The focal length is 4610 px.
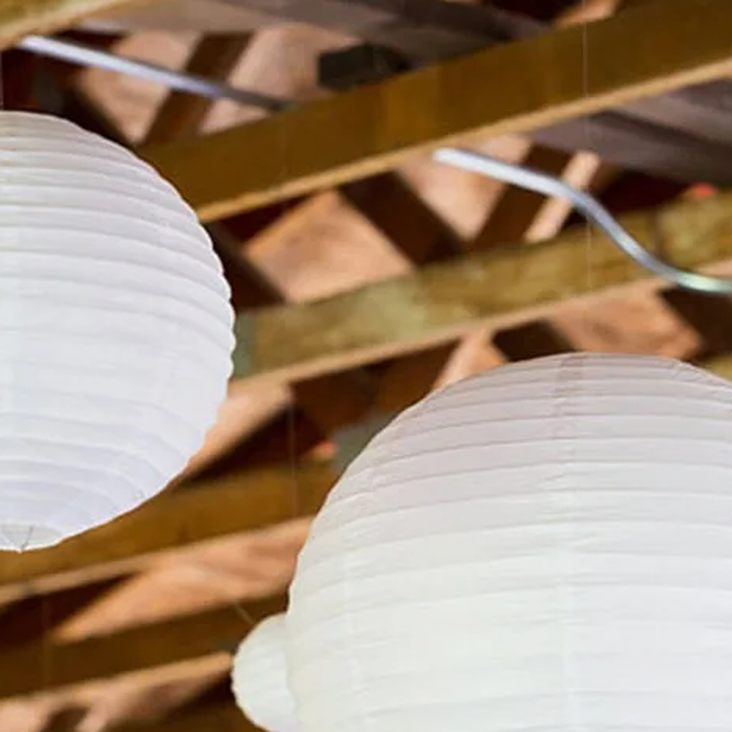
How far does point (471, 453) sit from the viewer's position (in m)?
3.80

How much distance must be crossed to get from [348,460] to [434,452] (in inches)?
226

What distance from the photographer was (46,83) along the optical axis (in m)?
9.79

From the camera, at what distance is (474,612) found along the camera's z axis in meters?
3.67

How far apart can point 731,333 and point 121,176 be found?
5708 mm

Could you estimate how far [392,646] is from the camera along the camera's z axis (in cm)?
374

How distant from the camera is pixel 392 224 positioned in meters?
10.7

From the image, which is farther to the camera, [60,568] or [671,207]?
[60,568]

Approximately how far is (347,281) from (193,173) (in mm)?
3160

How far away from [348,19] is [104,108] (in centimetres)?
235

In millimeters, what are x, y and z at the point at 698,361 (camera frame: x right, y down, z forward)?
(754, -10, 10477)

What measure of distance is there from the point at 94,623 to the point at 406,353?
3.16m

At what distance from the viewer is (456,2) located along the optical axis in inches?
312

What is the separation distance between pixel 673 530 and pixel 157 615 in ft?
32.7

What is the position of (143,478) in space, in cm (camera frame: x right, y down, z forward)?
(-23, 11, 468)

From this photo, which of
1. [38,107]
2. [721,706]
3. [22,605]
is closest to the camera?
[721,706]

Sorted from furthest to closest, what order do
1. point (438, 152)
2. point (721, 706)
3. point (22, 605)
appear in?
1. point (22, 605)
2. point (438, 152)
3. point (721, 706)

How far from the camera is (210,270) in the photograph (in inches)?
183

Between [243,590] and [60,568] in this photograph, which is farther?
[243,590]

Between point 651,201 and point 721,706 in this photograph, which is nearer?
point 721,706

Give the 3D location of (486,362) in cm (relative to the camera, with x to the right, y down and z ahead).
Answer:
(29, -1, 1117)

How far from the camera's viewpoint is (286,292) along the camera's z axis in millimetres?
10837

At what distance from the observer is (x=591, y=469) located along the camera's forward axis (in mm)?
3733
